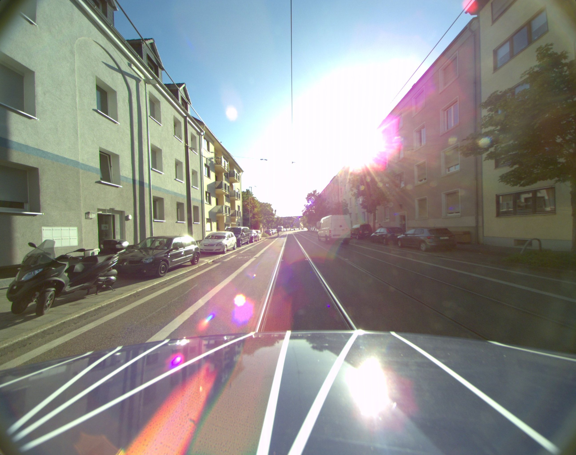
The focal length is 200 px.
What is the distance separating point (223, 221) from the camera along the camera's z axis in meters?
25.6

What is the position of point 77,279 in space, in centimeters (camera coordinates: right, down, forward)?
(-490, 115, 468)

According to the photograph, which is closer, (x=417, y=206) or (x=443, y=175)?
(x=443, y=175)

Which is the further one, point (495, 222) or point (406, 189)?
point (406, 189)

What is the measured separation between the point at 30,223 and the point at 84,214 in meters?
1.77

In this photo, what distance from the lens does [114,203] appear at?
9.44 metres

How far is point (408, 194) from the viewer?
65.4 ft

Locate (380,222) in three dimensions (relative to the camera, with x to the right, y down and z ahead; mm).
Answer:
(11865, -982, 26343)

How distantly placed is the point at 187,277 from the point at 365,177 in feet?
65.6

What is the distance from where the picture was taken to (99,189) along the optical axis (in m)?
8.69

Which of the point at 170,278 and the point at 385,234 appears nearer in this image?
the point at 170,278

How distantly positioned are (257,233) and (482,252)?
2184 centimetres

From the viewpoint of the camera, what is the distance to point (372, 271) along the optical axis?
735 cm

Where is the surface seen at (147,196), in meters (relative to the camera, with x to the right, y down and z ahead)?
(-8.00, -1.90, 11.45)

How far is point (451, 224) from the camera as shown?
14.7 m

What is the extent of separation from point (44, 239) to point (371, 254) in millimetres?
13648

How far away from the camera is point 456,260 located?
9.55 m

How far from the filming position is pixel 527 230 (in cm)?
999

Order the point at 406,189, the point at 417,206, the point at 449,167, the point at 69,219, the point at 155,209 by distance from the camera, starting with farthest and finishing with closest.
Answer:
the point at 406,189 → the point at 417,206 → the point at 449,167 → the point at 155,209 → the point at 69,219

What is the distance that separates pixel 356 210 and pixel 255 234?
19.4 meters

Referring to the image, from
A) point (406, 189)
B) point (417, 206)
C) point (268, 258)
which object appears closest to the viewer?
point (268, 258)

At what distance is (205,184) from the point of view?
20127 millimetres

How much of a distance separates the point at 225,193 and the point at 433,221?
69.5 ft
